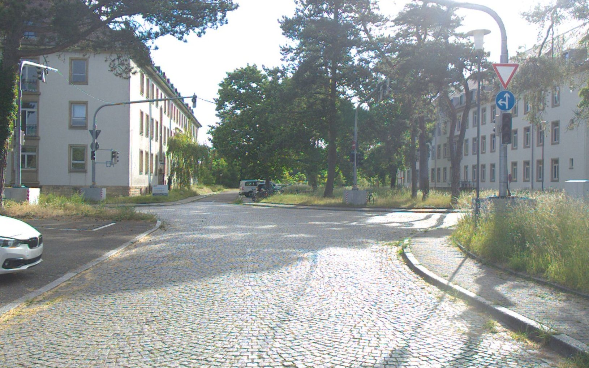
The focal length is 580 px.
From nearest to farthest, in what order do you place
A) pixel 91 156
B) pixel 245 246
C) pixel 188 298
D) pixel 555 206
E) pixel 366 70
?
pixel 188 298
pixel 555 206
pixel 245 246
pixel 366 70
pixel 91 156

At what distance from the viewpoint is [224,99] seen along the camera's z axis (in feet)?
188

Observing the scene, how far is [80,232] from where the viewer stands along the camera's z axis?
17301 millimetres

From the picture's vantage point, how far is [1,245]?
28.2 ft

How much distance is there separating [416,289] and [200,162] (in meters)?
63.5

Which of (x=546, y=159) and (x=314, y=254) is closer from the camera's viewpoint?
(x=314, y=254)

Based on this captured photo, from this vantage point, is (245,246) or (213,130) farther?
(213,130)

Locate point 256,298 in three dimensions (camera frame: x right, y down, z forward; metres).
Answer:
(-0.51, 1.47, 7.87)

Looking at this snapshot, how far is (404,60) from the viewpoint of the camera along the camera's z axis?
39.4m

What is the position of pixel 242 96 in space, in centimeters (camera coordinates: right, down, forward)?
(-518, -836, 5847)

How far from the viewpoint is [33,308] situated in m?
7.60

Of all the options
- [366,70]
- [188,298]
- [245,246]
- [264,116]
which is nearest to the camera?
[188,298]

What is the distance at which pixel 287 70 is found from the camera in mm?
46529

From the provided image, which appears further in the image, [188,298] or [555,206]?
[555,206]

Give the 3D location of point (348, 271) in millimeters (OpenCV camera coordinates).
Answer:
(991, 1524, 10614)

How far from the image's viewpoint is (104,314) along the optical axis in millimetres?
6848

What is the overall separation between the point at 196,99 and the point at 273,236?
25.0 m

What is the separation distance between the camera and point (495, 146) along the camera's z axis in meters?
71.2

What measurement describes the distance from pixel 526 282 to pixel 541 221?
1607 mm

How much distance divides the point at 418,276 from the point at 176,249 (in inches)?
251

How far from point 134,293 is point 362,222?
55.2 ft

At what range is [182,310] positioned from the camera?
7232mm

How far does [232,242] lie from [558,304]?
9.38m
